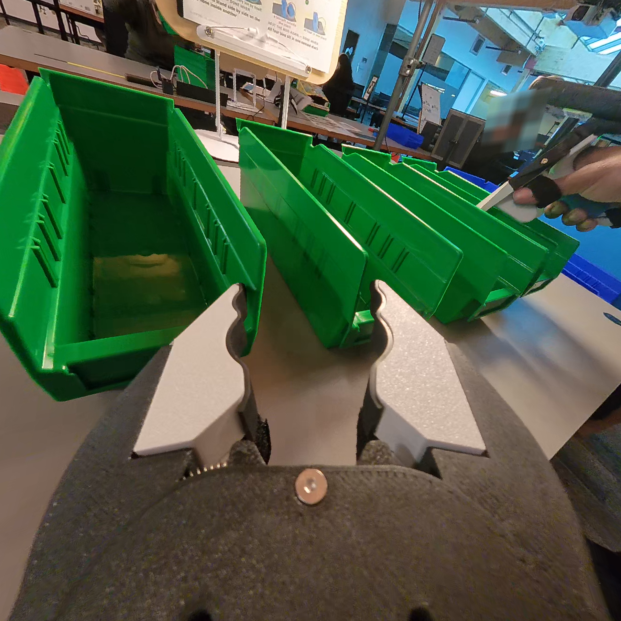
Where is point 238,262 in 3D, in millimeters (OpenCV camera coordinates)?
(-43, -29, 155)

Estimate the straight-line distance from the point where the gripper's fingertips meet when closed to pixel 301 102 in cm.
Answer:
232.2

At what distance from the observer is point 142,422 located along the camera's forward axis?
6.6cm

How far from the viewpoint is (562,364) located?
32.2cm

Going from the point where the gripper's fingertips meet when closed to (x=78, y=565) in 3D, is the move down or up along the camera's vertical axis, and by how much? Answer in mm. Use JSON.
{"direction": "down", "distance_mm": 59}

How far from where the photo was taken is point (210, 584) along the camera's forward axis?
39 millimetres

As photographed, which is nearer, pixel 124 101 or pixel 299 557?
pixel 299 557

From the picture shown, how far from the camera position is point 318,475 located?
0.172 feet

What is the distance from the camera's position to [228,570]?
0.133 feet

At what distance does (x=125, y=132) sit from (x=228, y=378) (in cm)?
33.4

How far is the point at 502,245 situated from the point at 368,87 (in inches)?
193.01

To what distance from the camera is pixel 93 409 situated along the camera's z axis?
0.150m

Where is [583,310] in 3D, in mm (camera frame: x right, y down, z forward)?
(484, 0, 462)

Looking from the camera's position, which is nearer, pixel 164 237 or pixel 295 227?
pixel 295 227

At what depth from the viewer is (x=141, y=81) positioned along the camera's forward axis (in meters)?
1.293

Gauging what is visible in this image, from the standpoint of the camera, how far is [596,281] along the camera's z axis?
2.246 ft

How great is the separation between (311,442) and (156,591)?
0.464 ft

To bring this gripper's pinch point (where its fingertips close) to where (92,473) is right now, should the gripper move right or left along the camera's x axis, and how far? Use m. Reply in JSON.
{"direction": "left", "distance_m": 0.047}

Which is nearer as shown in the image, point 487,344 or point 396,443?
point 396,443

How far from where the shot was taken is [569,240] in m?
0.377

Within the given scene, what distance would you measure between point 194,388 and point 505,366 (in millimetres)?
328

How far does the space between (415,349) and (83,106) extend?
367 millimetres

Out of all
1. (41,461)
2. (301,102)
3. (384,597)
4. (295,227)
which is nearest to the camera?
(384,597)

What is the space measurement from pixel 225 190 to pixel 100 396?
0.476 ft

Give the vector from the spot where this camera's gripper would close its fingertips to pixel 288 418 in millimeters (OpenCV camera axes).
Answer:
(-15, 90, 26)

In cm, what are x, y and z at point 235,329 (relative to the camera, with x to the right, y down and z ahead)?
(-2.8, 0.7, 9.9)

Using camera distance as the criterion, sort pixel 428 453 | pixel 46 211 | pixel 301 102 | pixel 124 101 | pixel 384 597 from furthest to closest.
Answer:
1. pixel 301 102
2. pixel 124 101
3. pixel 46 211
4. pixel 428 453
5. pixel 384 597
